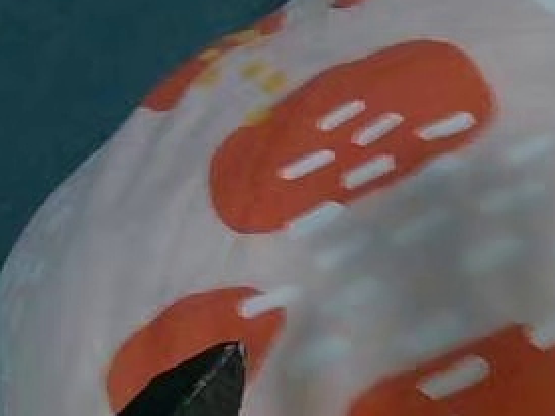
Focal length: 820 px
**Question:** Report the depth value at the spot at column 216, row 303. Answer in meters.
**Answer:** about 0.209 m

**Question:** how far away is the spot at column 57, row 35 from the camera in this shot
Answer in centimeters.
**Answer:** about 44.7 cm

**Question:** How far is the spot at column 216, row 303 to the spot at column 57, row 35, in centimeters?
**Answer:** about 28.0 cm

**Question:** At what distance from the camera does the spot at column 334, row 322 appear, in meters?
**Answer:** about 0.189 m

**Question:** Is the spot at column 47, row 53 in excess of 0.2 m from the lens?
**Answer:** yes

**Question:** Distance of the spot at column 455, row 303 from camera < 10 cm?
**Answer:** no

